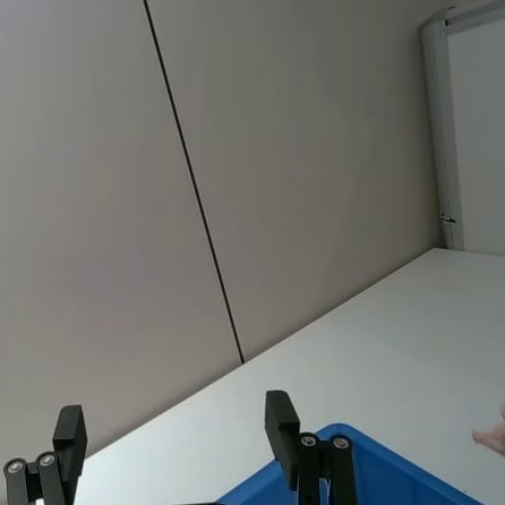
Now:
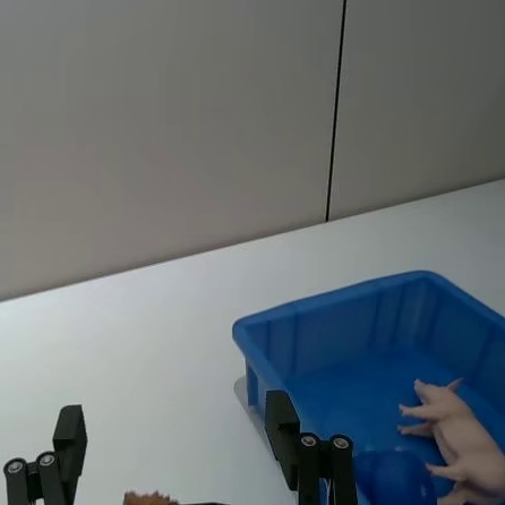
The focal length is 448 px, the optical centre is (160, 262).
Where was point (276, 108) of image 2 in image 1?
[161, 278]
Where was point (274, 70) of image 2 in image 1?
[148, 247]
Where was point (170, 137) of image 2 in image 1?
[63, 334]
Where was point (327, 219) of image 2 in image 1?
[243, 360]
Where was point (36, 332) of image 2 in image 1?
out of view
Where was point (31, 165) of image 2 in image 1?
out of view
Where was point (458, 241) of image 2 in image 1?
[365, 357]
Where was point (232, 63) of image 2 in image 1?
[107, 252]
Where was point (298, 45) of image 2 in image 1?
[164, 221]
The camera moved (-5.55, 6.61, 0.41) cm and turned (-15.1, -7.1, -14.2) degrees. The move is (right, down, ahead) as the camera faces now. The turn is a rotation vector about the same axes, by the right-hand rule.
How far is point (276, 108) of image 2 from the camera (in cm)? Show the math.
In image 1: (161, 278)
Lens distortion: small
Corrected for the turn = (161, 278) rotated by (15.1, 7.1, 14.2) degrees = (228, 166)
Parallax in y = 166 − 108 = 58 px
Pixels from centre = 166 − 262 = -96 px
Depth = (focal length × move down − pixels from centre × move ahead) / parallax = (448 × 6.61 − (-96) × 0.41) / 58 = (2961.28 − (-39.36)) / 58 = 3000.64 / 58 = 51.7 cm
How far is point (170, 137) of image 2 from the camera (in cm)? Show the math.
In image 1: (63, 334)
Lens distortion: small
Corrected for the turn = (63, 334) rotated by (15.1, 7.1, 14.2) degrees = (120, 197)
Parallax in y = 197 − 137 = 60 px
Pixels from centre = 197 − 262 = -65 px
Depth = (focal length × move down − pixels from centre × move ahead) / parallax = (448 × 6.61 − (-65) × 0.41) / 60 = (2961.28 − (-26.65)) / 60 = 2987.93 / 60 = 49.8 cm
